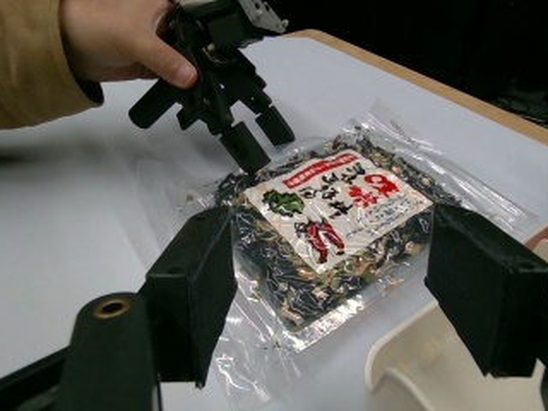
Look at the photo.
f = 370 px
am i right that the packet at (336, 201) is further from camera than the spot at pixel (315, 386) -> Yes
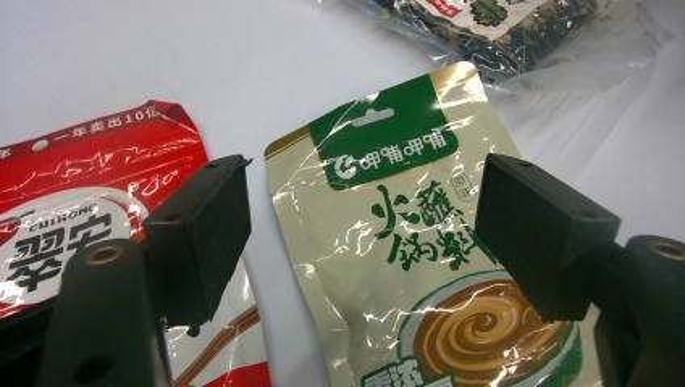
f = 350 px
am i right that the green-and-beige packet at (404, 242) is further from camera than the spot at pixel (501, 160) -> Yes
